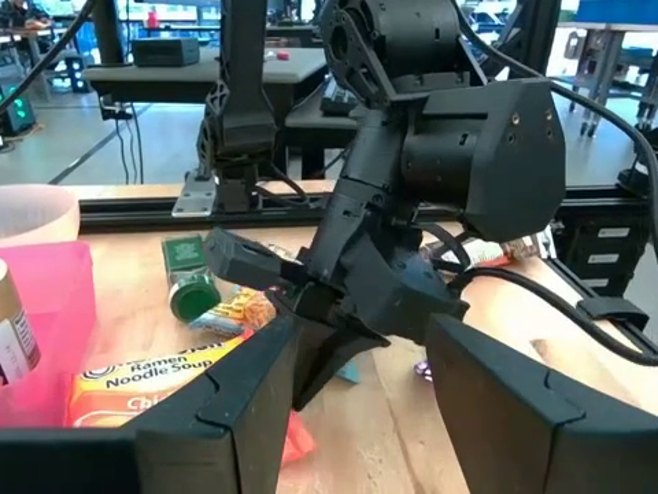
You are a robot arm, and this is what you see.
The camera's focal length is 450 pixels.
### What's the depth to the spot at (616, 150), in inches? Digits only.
144

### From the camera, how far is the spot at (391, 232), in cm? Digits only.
27

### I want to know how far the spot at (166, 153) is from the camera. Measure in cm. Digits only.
327

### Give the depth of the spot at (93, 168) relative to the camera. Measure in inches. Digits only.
128

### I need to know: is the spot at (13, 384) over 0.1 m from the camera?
yep

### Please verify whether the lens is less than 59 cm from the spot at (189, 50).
nope

